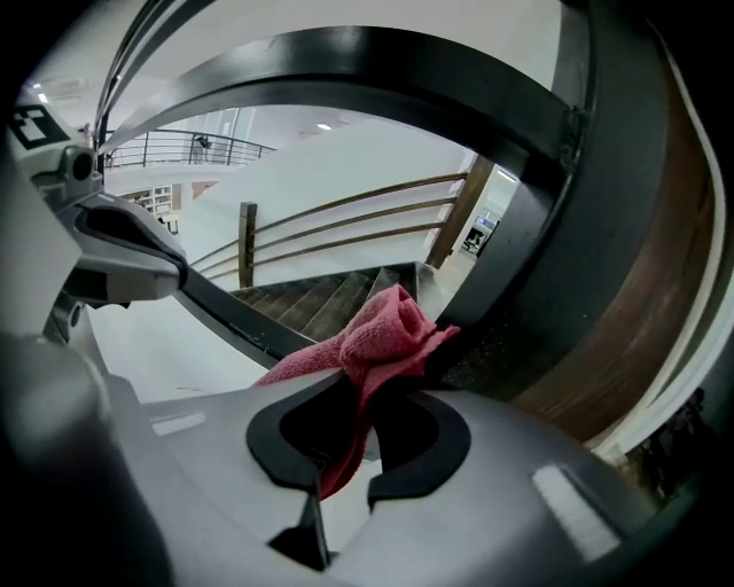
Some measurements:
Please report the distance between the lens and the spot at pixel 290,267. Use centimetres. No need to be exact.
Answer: Approx. 166 centimetres
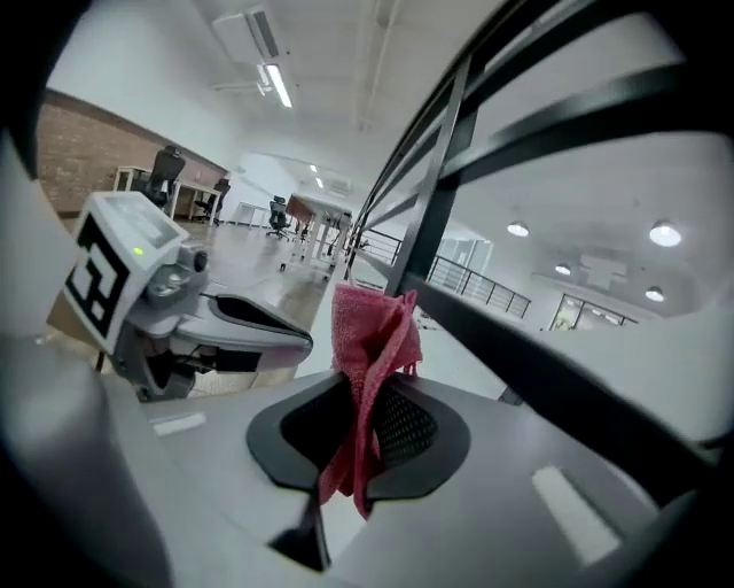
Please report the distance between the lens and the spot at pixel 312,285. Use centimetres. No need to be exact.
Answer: Approx. 146 centimetres
